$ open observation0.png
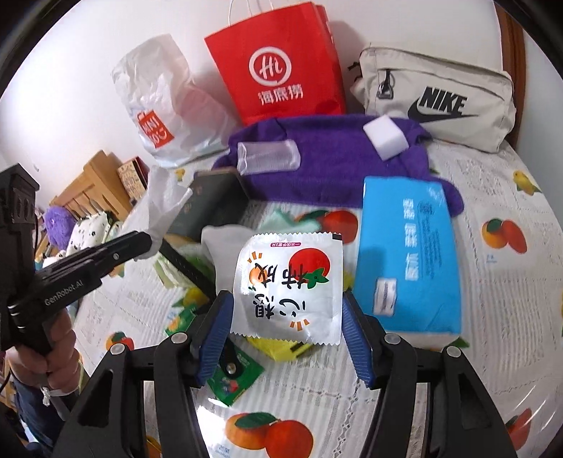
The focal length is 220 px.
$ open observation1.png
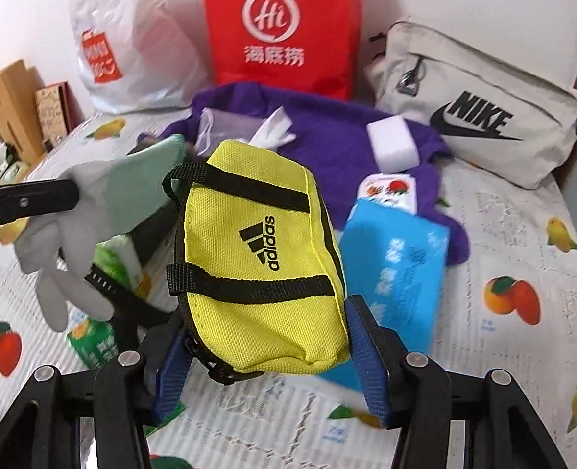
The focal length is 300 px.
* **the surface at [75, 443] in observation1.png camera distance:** 5.1 cm
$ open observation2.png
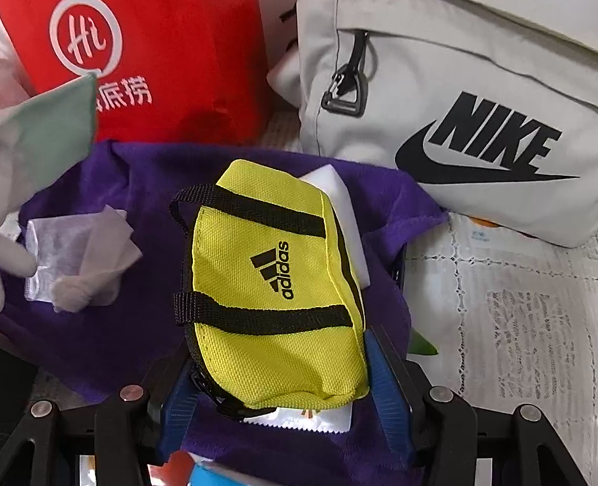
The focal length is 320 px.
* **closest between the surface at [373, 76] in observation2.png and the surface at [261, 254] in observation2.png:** the surface at [261, 254] in observation2.png
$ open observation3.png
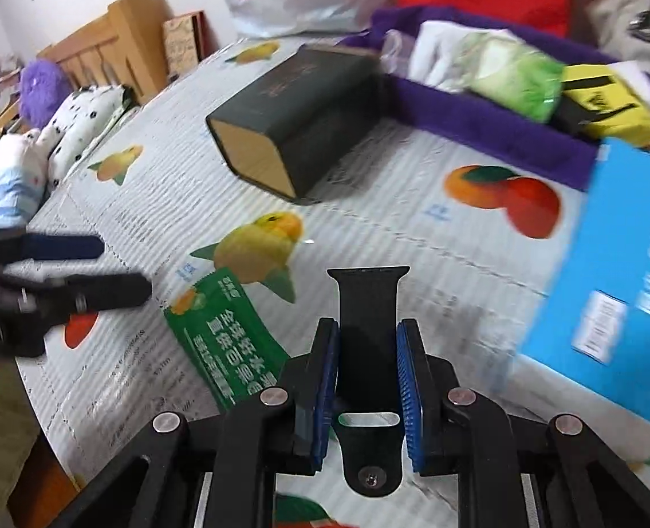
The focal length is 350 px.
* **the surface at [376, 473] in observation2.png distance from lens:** 11.6 cm
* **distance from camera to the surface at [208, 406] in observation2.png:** 16.7 cm
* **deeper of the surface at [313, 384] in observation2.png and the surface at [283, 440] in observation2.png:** the surface at [283, 440] in observation2.png
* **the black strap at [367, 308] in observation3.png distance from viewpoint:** 13.1 cm
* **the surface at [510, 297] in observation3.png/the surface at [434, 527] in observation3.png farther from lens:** the surface at [510, 297] in observation3.png
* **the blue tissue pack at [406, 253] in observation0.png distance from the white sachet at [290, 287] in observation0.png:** 9.6 cm
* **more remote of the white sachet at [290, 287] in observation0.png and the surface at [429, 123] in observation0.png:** the surface at [429, 123] in observation0.png
